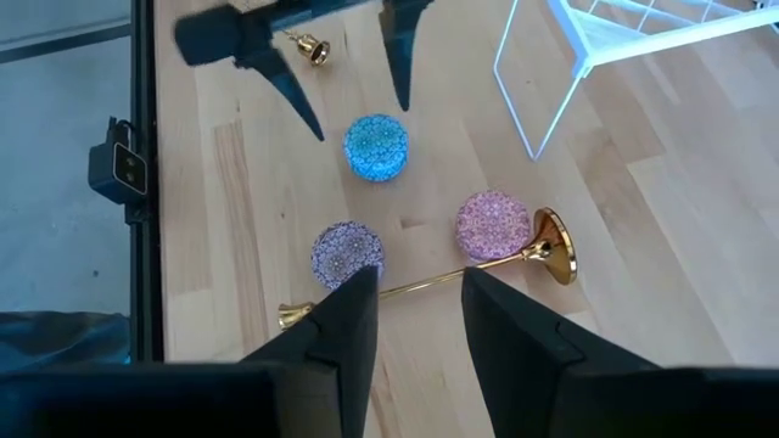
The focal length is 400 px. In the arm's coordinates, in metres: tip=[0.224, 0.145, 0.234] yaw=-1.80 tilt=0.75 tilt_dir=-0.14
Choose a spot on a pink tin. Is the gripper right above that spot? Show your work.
Pink tin: pixel (494, 225)
Spot straight below the gripper: (423, 349)
Gap right in the image ≈ 0.064 m
Gap up in the image ≈ 0.099 m
Image right, in the arm's axes = (cos(yaw), sin(yaw)) = (cos(-1.80), sin(-1.80)) = (-0.227, -0.974)
Image up, in the arm's axes = (-sin(yaw), cos(yaw)) = (0.974, -0.227)
Move = gap right × image right + gap up × image up = 0.064 × (-0.227, -0.974) + 0.099 × (0.974, -0.227) = (0.082, -0.085) m
New position = tip + move = (0.224, 0.145) + (0.082, -0.085) = (0.306, 0.060) m
Length of the move = √(0.082² + (-0.085)²) = 0.118 m
Lined up (within 0.02 m)? 0.118 ≥ 0.02, so no
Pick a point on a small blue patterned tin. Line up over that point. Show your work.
Small blue patterned tin: pixel (374, 145)
Spot straight below the gripper: (423, 349)
Gap right in the image ≈ -0.041 m
Gap up in the image ≈ 0.181 m
Image right, in the arm's axes = (cos(yaw), sin(yaw)) = (cos(-1.80), sin(-1.80)) = (-0.227, -0.974)
Image up, in the arm's axes = (-sin(yaw), cos(yaw)) = (0.974, -0.227)
Move = gap right × image right + gap up × image up = -0.041 × (-0.227, -0.974) + 0.181 × (0.974, -0.227) = (0.186, -0.001) m
New position = tip + move = (0.224, 0.145) + (0.186, -0.001) = (0.410, 0.144) m
Length of the move = √(0.186² + (-0.001)²) = 0.186 m
Lined up already (within 0.02 m)? 0.186 ≥ 0.02, so no
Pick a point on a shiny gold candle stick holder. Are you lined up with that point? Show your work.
Shiny gold candle stick holder: pixel (425, 284)
Spot straight below the gripper: (423, 349)
Gap right in the image ≈ 0.004 m
Gap up in the image ≈ 0.054 m
Image right, in the arm's axes = (cos(yaw), sin(yaw)) = (cos(-1.80), sin(-1.80)) = (-0.227, -0.974)
Image up, in the arm's axes = (-sin(yaw), cos(yaw)) = (0.974, -0.227)
Move = gap right × image right + gap up × image up = 0.004 × (-0.227, -0.974) + 0.054 × (0.974, -0.227) = (0.052, -0.016) m
New position = tip + move = (0.224, 0.145) + (0.052, -0.016) = (0.276, 0.129) m
Length of the move = √(0.052² + (-0.016)²) = 0.054 m
Lined up (within 0.02 m)? 0.054 ≥ 0.02, so no
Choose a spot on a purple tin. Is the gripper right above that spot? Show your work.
Purple tin: pixel (347, 251)
Spot straight below the gripper: (423, 349)
Gap right in the image ≈ -0.062 m
Gap up in the image ≈ 0.078 m
Image right, in the arm's axes = (cos(yaw), sin(yaw)) = (cos(-1.80), sin(-1.80)) = (-0.227, -0.974)
Image up, in the arm's axes = (-sin(yaw), cos(yaw)) = (0.974, -0.227)
Move = gap right × image right + gap up × image up = -0.062 × (-0.227, -0.974) + 0.078 × (0.974, -0.227) = (0.090, 0.043) m
New position = tip + move = (0.224, 0.145) + (0.090, 0.043) = (0.314, 0.188) m
Length of the move = √(0.090² + 0.043²) = 0.100 m
Lined up (within 0.02 m)? 0.100 ≥ 0.02, so no
